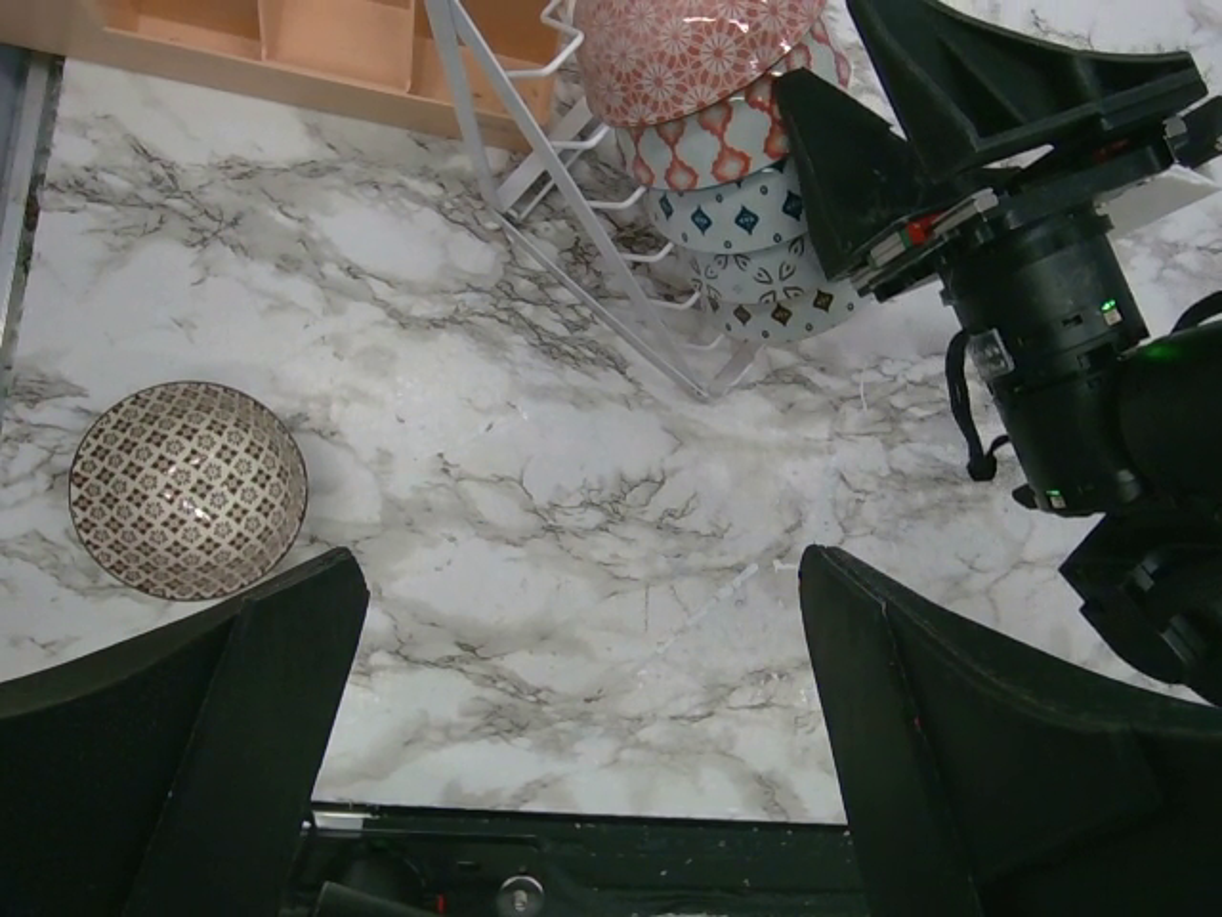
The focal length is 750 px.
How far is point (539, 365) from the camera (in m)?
0.49
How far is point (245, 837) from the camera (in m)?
0.10
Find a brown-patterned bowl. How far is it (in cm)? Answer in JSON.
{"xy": [188, 488], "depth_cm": 43.3}
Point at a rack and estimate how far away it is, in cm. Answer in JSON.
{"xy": [707, 363], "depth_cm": 51.1}
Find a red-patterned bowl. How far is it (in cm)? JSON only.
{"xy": [655, 58], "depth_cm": 29.5}
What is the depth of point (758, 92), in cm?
31.0
